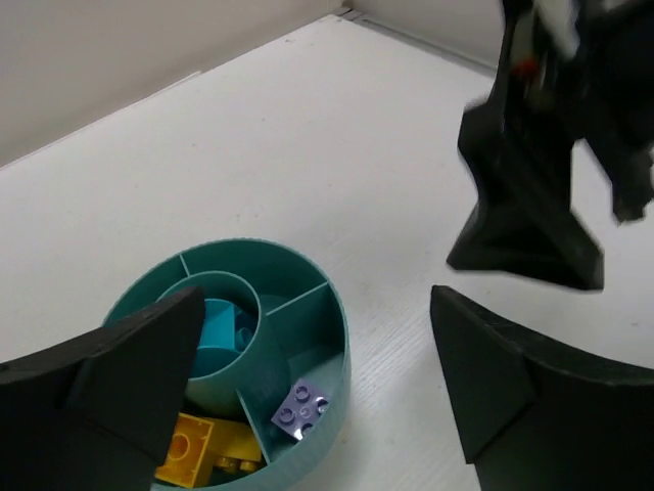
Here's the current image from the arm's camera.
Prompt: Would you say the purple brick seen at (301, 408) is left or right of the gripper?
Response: My answer: left.

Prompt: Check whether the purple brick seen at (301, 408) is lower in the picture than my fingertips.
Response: Yes.

